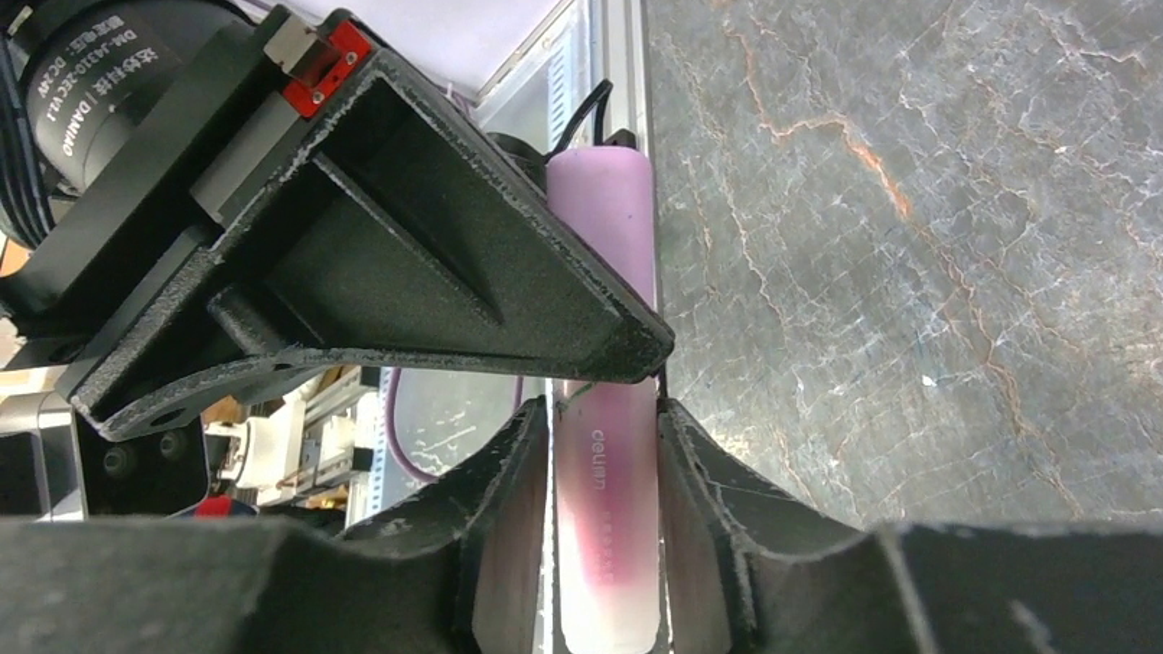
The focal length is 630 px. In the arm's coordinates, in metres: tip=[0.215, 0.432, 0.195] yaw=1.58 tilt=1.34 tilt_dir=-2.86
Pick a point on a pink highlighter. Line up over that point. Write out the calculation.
Pink highlighter: at (600, 178)
Going straight down, the gripper lands at: (927, 471)
Gap right in the image: about 0.019 m, ignoring height (the point only appears left of the landing spot because of the viewpoint)
Gap up in the image: about 0.047 m
Image right, in the arm's axes = (cos(yaw), sin(yaw)) = (cos(1.58), sin(1.58)) = (-0.009, 1.000)
Image up, in the arm's axes = (-sin(yaw), cos(yaw)) = (-1.000, -0.009)
Move = gap right * image right + gap up * image up = 0.019 * (-0.009, 1.000) + 0.047 * (-1.000, -0.009) = (-0.047, 0.019) m
Goal = tip + move = (0.215, 0.432) + (-0.047, 0.019) = (0.168, 0.451) m
Length of the move = sqrt((-0.047)^2 + 0.019^2) = 0.051 m
Lined up already (within 0.02 m)? 0.051 >= 0.02, so no
